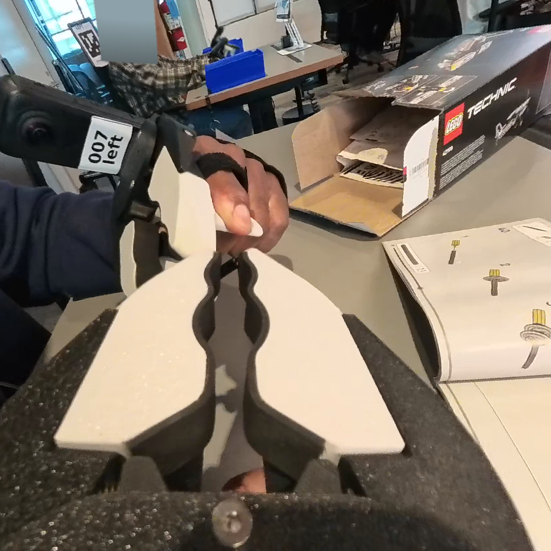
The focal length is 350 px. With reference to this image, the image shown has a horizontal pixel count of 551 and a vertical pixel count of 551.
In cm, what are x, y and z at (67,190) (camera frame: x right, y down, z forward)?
(-178.0, -72.7, 278.2)

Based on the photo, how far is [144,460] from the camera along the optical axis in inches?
2.26

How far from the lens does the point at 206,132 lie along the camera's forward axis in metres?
1.73

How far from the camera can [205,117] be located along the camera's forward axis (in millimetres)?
1728

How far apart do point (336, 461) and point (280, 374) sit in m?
0.02

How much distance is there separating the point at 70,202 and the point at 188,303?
0.35 m

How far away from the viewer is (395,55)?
4355 mm

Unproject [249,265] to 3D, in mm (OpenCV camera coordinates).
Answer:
(-10, -3, 117)

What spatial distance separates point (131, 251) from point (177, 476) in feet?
0.47

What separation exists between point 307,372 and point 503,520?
0.04 metres

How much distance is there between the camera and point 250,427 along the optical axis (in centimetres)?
7.5

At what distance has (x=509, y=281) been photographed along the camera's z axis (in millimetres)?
248

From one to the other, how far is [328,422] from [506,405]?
0.18m

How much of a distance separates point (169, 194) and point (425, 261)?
0.22m

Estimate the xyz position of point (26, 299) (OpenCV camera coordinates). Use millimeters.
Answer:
(-298, 28, 383)

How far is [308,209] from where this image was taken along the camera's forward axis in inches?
16.50

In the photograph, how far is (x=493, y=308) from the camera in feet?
0.74

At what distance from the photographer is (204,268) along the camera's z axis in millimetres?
112
